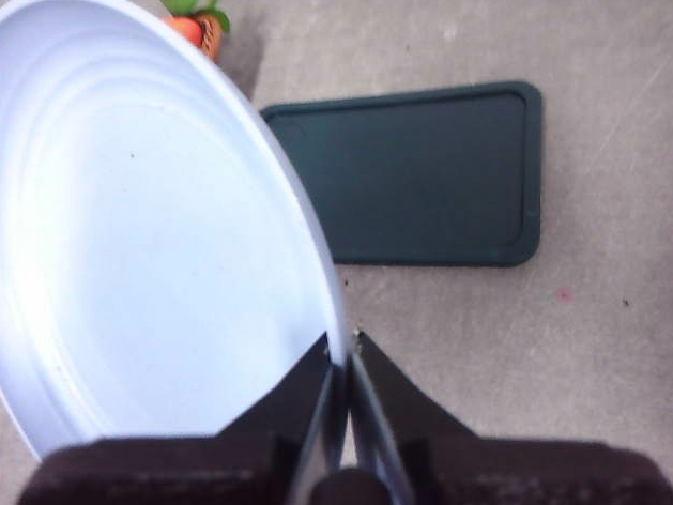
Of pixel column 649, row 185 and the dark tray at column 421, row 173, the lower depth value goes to pixel column 649, row 185.
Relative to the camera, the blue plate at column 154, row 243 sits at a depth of 17.6 centimeters.
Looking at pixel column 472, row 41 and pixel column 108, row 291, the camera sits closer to pixel column 108, row 291.
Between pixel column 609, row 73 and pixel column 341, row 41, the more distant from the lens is pixel column 341, row 41.
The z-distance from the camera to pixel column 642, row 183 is 34.7 centimeters.
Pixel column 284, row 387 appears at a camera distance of 9.7 centimeters.
